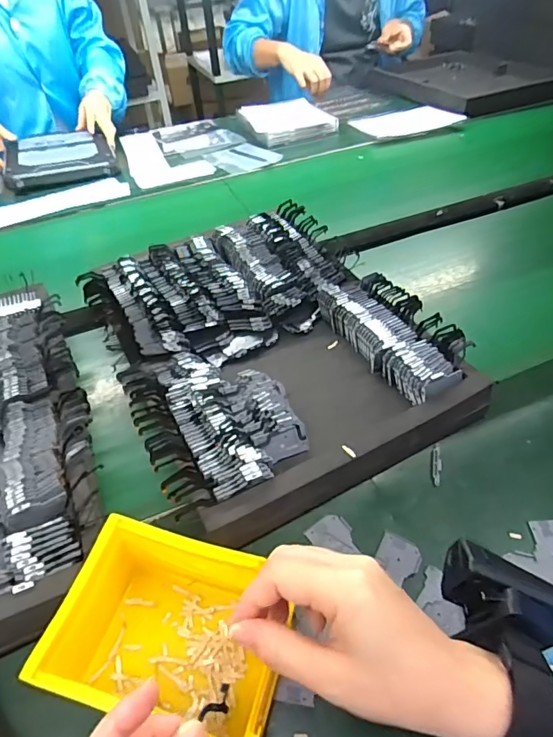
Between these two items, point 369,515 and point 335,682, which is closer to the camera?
point 335,682

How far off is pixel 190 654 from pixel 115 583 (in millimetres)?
74

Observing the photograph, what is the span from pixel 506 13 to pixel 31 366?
1253mm

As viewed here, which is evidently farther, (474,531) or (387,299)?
(387,299)

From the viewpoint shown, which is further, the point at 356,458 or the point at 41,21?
the point at 41,21

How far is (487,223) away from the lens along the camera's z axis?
656mm

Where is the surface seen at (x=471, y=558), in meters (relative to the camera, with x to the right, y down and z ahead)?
(0.110, 0.107, 0.264)

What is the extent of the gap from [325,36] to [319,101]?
11.10 inches

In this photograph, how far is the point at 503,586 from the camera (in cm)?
25.3

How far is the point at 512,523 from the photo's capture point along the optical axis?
37.9 centimetres

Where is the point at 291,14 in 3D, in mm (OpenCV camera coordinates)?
(37, -869, 1148)

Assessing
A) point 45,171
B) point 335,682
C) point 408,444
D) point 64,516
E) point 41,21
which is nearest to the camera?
point 335,682

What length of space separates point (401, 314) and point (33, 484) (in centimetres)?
38.1

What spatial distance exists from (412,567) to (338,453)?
10.2cm

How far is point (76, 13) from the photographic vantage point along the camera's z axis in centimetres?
102.1

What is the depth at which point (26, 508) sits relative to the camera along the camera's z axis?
1.188ft

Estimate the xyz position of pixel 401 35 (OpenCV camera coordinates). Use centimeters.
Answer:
(29.2, -77.7, 109.2)

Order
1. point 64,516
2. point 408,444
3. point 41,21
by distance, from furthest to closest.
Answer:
point 41,21 > point 408,444 > point 64,516

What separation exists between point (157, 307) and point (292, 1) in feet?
3.36

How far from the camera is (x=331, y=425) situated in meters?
0.44

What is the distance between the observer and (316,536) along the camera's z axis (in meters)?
0.38

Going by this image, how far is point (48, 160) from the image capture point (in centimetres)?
87.8

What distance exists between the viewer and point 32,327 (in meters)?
0.53
